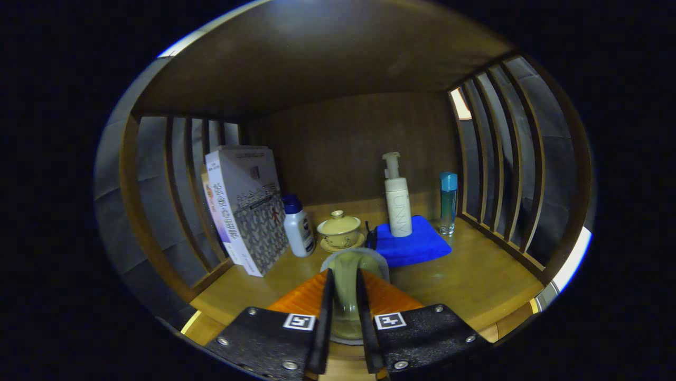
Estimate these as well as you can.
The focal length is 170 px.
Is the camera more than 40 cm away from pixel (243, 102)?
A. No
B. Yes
A
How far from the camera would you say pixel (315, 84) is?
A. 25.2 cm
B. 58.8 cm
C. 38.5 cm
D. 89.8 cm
A
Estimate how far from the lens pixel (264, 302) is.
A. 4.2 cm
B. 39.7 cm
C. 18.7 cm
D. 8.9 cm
C
